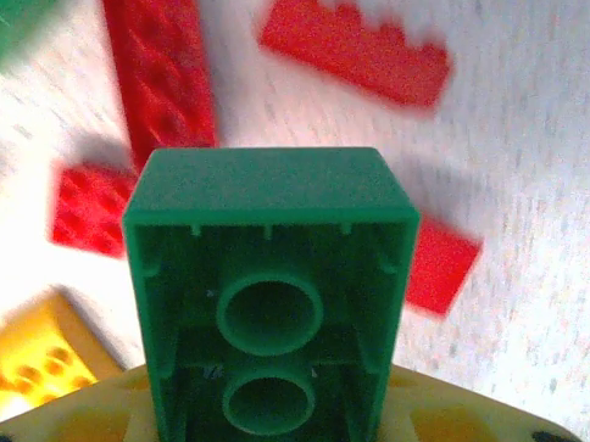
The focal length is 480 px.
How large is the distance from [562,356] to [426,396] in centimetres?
18.0

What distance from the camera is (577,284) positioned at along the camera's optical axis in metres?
0.213

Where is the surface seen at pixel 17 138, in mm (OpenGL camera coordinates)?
(-111, 33, -181)

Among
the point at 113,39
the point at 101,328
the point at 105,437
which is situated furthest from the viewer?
the point at 101,328

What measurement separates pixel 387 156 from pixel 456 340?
0.089 meters

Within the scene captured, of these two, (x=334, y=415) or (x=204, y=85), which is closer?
(x=334, y=415)

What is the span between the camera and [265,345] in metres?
0.065

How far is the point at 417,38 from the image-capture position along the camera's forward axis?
0.182 meters

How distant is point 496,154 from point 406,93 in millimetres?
61

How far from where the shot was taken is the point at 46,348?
0.611 feet

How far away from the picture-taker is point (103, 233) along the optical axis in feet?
0.571

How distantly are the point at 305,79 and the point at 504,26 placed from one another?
0.077 meters

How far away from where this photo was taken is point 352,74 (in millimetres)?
156

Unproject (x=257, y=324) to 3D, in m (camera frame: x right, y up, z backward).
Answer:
(-0.005, -0.015, -0.068)

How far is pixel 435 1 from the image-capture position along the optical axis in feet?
0.586

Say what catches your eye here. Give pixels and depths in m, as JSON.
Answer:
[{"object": "green brick", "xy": [271, 275], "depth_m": 0.060}, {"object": "red oblong brick", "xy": [159, 68], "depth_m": 0.159}]

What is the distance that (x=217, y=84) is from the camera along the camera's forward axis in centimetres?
18.1

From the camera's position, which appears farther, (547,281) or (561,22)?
(547,281)
